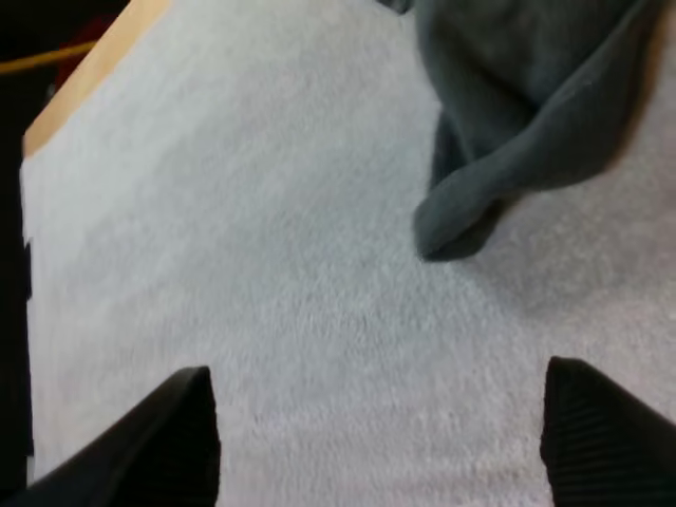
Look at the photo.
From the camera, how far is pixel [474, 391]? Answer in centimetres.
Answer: About 34.5 cm from the camera.
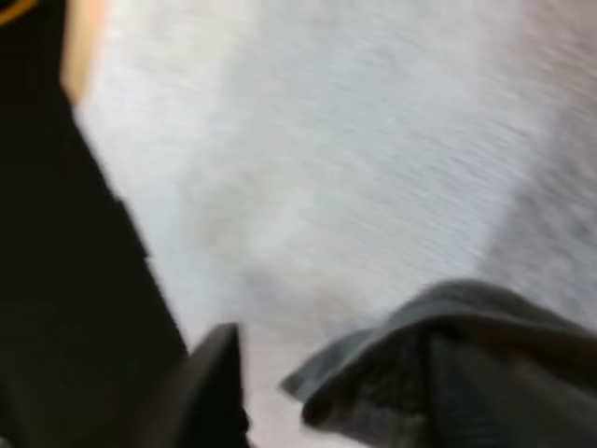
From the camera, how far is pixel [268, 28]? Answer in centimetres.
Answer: About 29.9 cm from the camera.
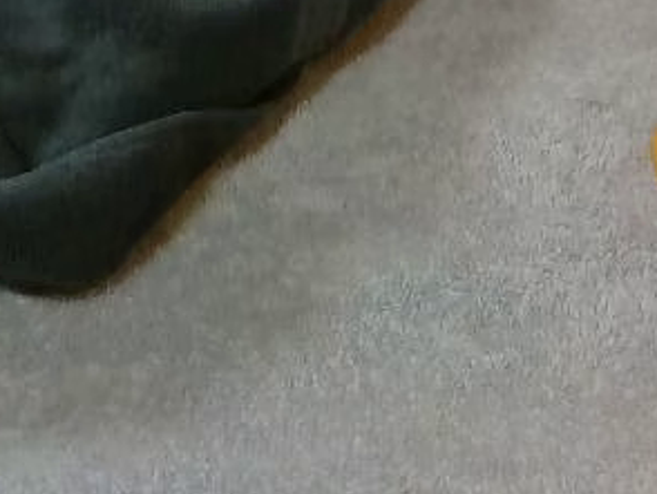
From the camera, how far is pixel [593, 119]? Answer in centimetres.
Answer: About 49.1 cm from the camera.
